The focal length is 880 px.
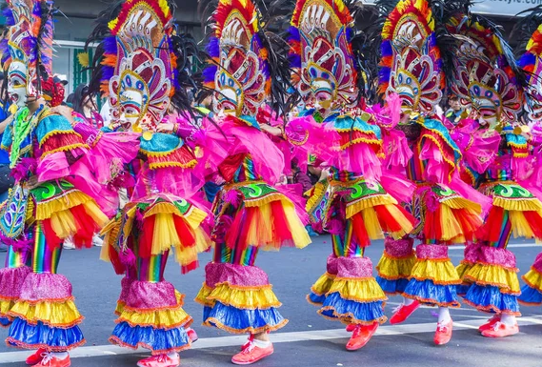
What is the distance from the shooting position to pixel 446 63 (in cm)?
608

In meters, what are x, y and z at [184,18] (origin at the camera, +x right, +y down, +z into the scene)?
(-1.30, -2.47, 13.12)

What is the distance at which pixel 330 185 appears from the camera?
575 cm

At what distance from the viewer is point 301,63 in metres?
5.75

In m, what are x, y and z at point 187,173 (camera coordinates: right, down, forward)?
(-0.48, -0.05, 5.04)

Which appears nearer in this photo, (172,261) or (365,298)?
(365,298)

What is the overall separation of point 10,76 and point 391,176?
253 centimetres

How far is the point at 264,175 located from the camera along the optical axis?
17.4 ft

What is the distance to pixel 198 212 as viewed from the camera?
4.97 metres

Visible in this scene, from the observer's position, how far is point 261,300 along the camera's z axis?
524 cm

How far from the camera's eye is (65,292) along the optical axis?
4832 mm

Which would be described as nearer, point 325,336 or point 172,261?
point 325,336

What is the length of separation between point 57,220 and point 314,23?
2066 millimetres

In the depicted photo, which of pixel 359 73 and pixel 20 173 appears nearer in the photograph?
pixel 20 173

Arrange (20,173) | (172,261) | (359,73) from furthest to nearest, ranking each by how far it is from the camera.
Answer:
(172,261) > (359,73) > (20,173)

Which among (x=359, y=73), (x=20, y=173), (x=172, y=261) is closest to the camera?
(x=20, y=173)

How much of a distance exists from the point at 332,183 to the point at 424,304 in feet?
3.49

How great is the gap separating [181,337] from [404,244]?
203cm

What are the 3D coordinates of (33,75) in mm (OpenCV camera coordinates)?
(-1313, -596, 4849)

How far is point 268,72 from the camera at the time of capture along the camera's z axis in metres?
5.43

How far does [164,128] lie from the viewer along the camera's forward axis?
16.4 feet

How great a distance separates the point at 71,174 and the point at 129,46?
798 mm

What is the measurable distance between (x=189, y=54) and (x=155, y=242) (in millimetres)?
1152
